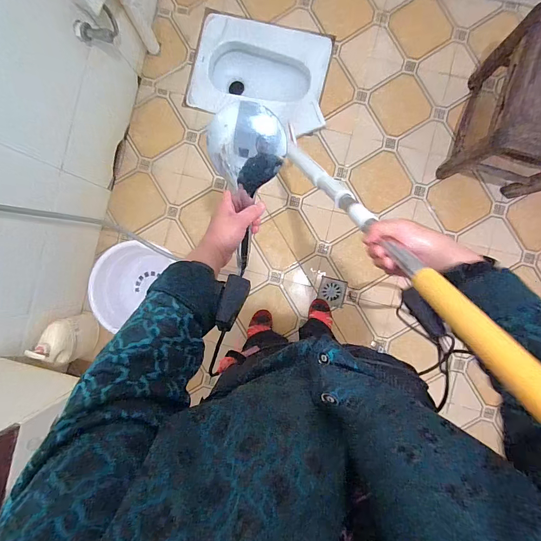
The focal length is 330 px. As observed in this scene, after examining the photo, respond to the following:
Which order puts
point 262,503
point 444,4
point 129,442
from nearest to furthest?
point 262,503 → point 129,442 → point 444,4

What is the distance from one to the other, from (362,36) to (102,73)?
0.93 meters

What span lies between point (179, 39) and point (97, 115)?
0.47 m

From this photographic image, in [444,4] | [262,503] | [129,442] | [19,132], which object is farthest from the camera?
[444,4]

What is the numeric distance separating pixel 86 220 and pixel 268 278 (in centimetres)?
65.1

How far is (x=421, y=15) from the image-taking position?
1233 mm

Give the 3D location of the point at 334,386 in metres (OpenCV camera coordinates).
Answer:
(0.064, 0.115, 0.329)

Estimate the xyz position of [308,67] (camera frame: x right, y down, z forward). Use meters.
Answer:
(0.147, -0.777, 1.272)

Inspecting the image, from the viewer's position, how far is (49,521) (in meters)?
0.18

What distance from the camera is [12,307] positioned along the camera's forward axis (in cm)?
93.8

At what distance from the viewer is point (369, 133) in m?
1.24

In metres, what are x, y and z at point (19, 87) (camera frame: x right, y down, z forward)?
(-0.609, -0.445, 0.828)

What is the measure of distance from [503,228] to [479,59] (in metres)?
0.63

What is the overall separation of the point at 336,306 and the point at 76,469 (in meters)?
1.10

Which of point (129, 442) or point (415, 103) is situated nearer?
point (129, 442)

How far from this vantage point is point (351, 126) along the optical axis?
48.88 inches

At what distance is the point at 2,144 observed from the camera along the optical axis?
80.4 cm

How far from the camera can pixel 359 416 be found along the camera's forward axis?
0.27 metres

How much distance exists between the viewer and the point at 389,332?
3.939 ft

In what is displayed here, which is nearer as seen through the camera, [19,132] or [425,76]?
[19,132]

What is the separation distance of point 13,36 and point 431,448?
1.13m

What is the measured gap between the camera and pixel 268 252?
4.137 feet

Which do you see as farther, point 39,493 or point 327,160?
point 327,160
